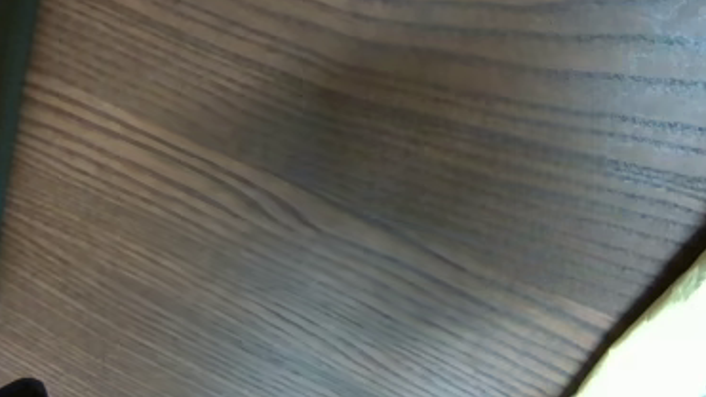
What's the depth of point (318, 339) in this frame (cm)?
26.1
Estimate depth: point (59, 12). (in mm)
254
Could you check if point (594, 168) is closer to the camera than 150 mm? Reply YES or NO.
NO
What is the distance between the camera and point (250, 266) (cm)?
26.1
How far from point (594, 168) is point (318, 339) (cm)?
13.0
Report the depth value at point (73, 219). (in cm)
27.6
